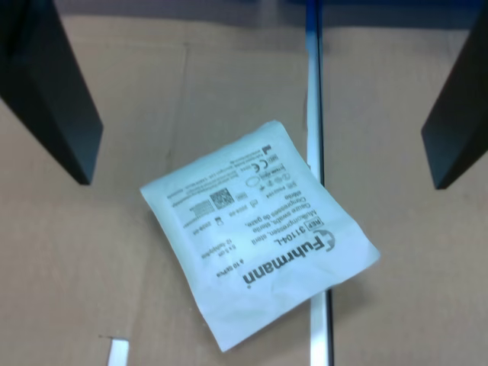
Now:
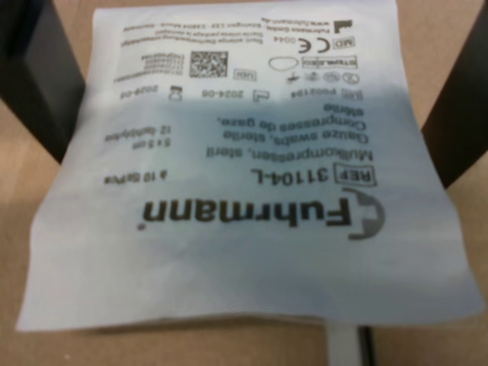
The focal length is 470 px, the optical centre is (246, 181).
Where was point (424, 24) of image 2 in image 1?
[377, 137]
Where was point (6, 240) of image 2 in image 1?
[155, 249]
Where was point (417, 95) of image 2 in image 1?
[367, 182]
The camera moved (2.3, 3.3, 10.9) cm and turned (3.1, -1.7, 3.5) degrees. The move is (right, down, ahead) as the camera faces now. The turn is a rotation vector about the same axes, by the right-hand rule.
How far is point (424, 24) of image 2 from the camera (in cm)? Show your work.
Match in image 1: (377, 137)
Lens distortion: small
With the camera's turn undone = (377, 137) rotated by (-3.1, 1.7, -3.5) degrees = (389, 154)
Parallax in y = 154 − 24 = 130 px
Pixels from centre = 154 − 181 = -27 px
Depth = (focal length × move down − pixels from centre × move ahead) ÷ parallax = (470 × 3.3 − (-27) × 10.9) ÷ 130 = (1551 − (-294.3)) ÷ 130 = 1845.3 ÷ 130 = 14.2 cm
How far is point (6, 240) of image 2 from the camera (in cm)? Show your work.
Match in image 1: (155, 249)
Lens distortion: small
With the camera's turn undone = (155, 249) rotated by (-3.1, 1.7, -3.5) degrees = (174, 280)
Parallax in x = 174 − 6 = 168 px
Pixels from centre = 174 − 246 = -72 px
Depth = (focal length × move right − pixels from centre × move ahead) ÷ parallax = (470 × 2.3 − (-72) × 10.9) ÷ 168 = (1081 − (-784.8)) ÷ 168 = 1865.8 ÷ 168 = 11.1 cm
